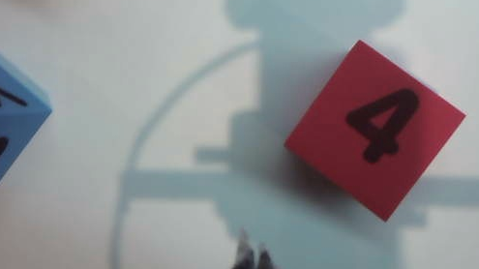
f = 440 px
Input: Would it be a mistake to describe the red cube at pixel <374, 127> as being to the right of the blue block at pixel <15, 107> in this photo?
Output: no
Input: Sweeping across the picture rightward, which of the blue block at pixel <15, 107> or the red cube at pixel <374, 127> gets touched last?
Output: the red cube
